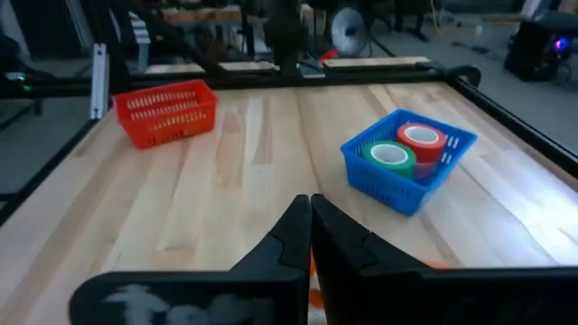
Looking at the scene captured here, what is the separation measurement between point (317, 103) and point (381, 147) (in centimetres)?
25.4

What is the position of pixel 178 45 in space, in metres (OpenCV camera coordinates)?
(-0.226, -0.239, 0.600)

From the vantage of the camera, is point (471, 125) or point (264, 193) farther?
point (471, 125)

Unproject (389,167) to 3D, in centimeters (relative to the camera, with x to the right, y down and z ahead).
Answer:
(11.5, 0.6, 33.5)

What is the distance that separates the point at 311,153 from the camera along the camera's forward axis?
1.471ft

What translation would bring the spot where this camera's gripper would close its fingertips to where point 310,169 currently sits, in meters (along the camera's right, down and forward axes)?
(0.020, -0.008, 0.310)

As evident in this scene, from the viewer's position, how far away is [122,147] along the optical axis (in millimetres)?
468

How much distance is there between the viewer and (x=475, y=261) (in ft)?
0.968

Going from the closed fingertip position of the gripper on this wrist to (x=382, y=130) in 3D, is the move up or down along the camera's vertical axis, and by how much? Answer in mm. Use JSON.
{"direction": "up", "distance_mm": 63}

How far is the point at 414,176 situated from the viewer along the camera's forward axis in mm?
378

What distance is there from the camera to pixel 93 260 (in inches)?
11.78

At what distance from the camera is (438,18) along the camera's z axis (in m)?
4.703

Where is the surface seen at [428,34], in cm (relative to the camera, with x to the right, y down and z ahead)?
(208.5, -190.1, 435.4)

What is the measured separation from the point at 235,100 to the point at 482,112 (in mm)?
483

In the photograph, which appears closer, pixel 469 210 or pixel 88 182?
pixel 469 210

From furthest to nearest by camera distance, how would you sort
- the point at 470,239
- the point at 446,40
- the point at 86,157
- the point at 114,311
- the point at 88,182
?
the point at 446,40 > the point at 86,157 > the point at 88,182 > the point at 470,239 > the point at 114,311

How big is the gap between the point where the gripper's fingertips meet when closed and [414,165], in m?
0.271

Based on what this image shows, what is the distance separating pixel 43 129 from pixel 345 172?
2.559 metres

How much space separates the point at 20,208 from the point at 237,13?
1.348m

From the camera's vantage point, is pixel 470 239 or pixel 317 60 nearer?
pixel 470 239

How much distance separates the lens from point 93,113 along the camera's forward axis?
556mm

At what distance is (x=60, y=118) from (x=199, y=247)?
260.8cm

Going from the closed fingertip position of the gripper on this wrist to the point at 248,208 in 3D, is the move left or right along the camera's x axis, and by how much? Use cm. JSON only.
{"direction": "left", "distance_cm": 5.9}

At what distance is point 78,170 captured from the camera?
422mm

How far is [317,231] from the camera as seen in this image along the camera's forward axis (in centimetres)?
9.0

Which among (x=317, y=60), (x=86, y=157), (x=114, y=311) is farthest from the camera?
(x=317, y=60)

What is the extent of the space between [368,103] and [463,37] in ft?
14.782
